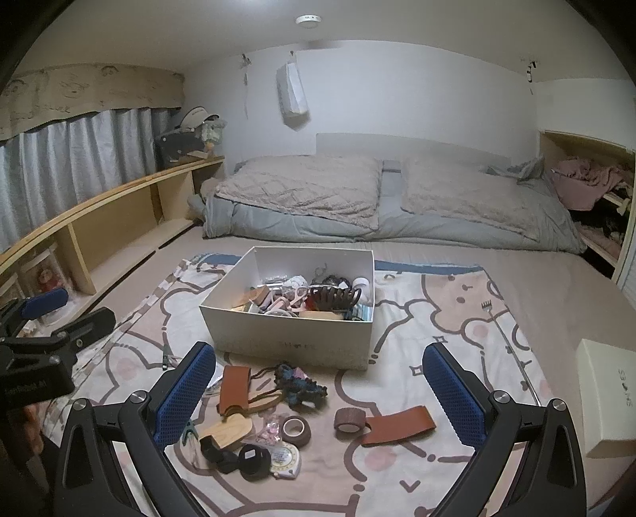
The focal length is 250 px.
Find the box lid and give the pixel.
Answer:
(606, 398)

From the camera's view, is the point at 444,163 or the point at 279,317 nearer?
the point at 279,317

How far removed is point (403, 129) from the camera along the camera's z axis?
1090mm

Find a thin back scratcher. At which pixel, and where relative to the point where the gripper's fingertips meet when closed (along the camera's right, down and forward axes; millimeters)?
(503, 338), offset (406, 108, 290)

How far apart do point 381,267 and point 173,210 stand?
1.111 meters

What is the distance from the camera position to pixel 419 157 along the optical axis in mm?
1071

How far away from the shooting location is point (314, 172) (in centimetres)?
106.7

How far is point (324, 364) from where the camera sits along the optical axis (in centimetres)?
41.6

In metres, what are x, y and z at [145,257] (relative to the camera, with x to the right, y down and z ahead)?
(-0.706, -0.064, 0.809)

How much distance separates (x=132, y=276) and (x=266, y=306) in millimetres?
590

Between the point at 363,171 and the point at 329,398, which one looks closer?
the point at 329,398

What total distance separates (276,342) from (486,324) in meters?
0.469

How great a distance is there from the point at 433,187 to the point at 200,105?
1412mm

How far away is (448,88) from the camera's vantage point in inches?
35.81

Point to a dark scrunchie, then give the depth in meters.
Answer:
(300, 388), 0.341 meters

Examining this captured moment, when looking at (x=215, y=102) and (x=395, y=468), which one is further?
(x=215, y=102)

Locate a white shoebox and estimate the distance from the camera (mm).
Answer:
(294,338), 394 mm

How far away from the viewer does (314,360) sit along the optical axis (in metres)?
0.415

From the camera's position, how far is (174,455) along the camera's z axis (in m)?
0.241

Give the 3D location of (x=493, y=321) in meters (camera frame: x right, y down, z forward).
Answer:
(0.417, 0.114, 0.474)

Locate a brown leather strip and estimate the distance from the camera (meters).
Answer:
(398, 426), 0.291 meters

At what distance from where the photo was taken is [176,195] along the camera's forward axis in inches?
42.34
